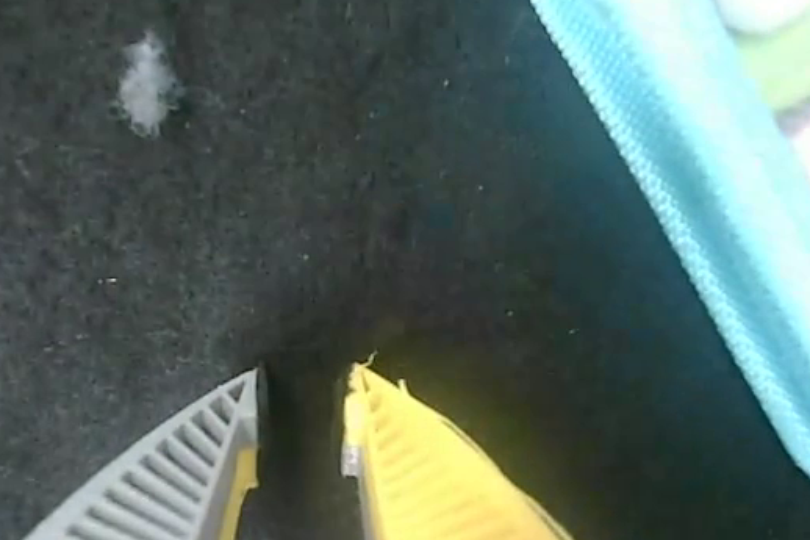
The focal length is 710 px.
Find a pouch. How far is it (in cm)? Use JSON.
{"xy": [684, 180], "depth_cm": 10.0}
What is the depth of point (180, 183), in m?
0.110
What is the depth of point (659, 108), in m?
0.095
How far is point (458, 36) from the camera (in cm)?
10.6
